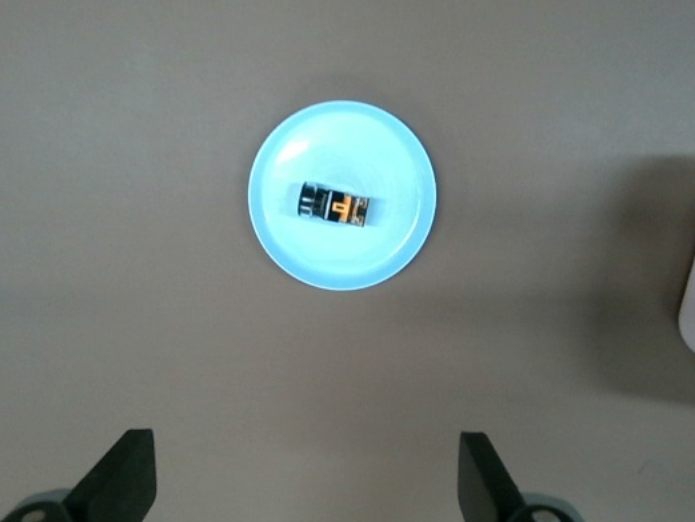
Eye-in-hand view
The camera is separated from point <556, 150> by 0.517 m.
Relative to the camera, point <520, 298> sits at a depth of 0.545 m.
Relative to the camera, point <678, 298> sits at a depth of 0.541 m.
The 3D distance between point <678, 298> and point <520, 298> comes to 0.164 m.
